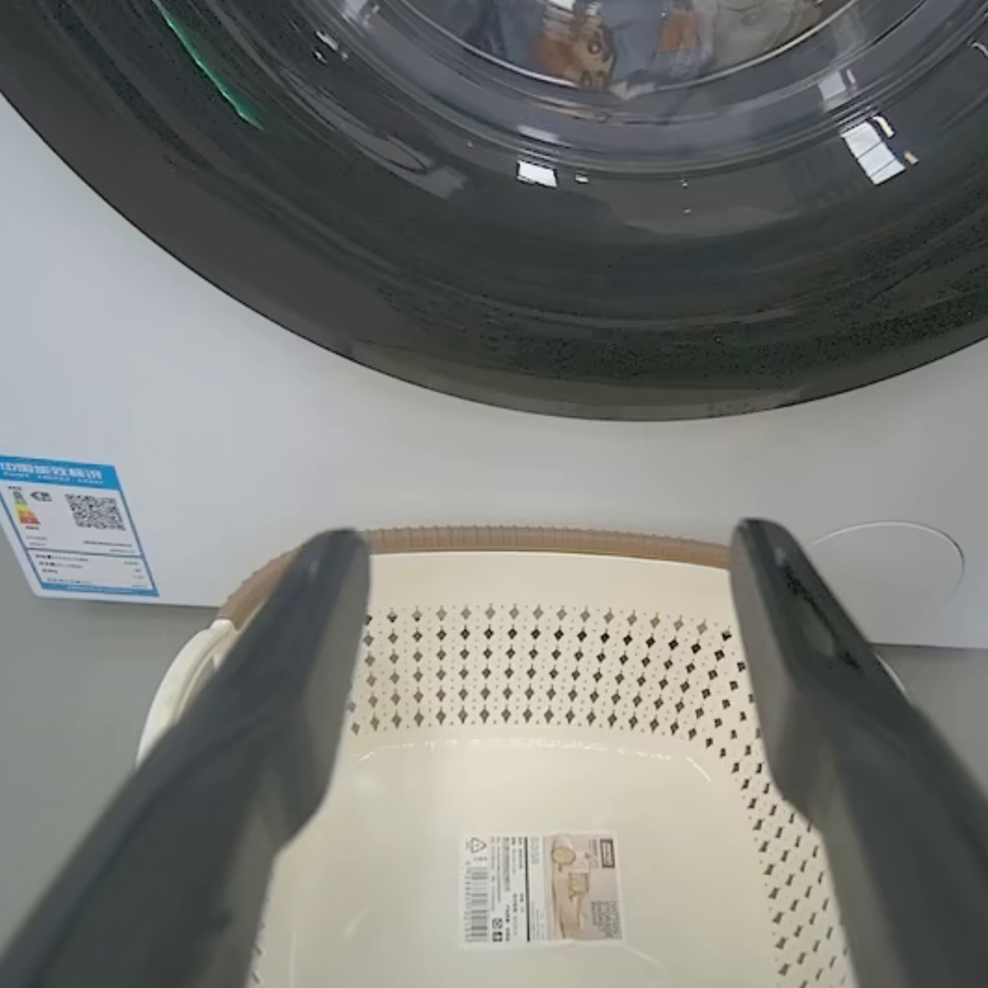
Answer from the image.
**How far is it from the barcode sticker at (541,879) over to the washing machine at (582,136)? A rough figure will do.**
Looks like 350 mm.

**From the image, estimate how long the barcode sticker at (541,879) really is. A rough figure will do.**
Around 77 mm long.

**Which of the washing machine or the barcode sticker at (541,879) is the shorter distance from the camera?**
The nearer one is the washing machine.

